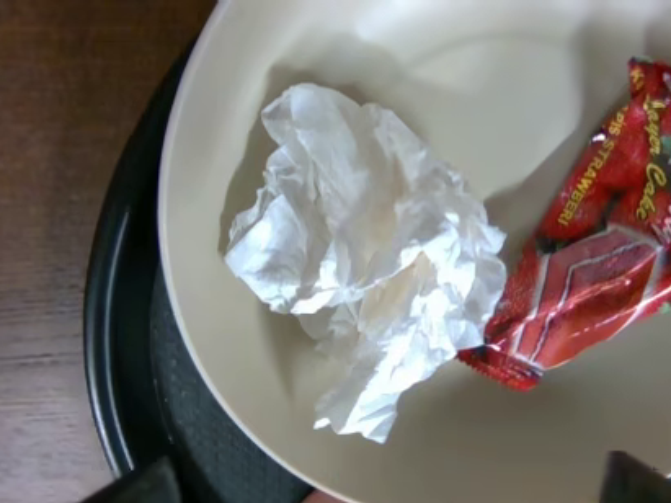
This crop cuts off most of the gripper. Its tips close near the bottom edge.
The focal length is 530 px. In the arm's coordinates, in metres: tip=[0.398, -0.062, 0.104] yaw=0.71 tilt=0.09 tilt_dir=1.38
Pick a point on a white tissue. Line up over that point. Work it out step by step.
White tissue: at (364, 242)
Where the gripper would land: (374, 331)
Error right in the image ≈ -0.002 m
Error up in the image ≈ 0.023 m
Image right, in the arm's axes = (cos(yaw), sin(yaw)) = (cos(0.71), sin(0.71)) = (0.758, 0.652)
Image up, in the arm's axes = (-sin(yaw), cos(yaw)) = (-0.652, 0.758)
Move = error right × image right + error up × image up = -0.002 × (0.758, 0.652) + 0.023 × (-0.652, 0.758) = (-0.017, 0.016) m
Target = tip + move = (0.398, -0.062) + (-0.017, 0.016) = (0.381, -0.046) m
Length of the move = √((-0.017)² + 0.016²) = 0.023 m
Lined up before the move (within 0.02 m)? 0.023 ≥ 0.02, so no
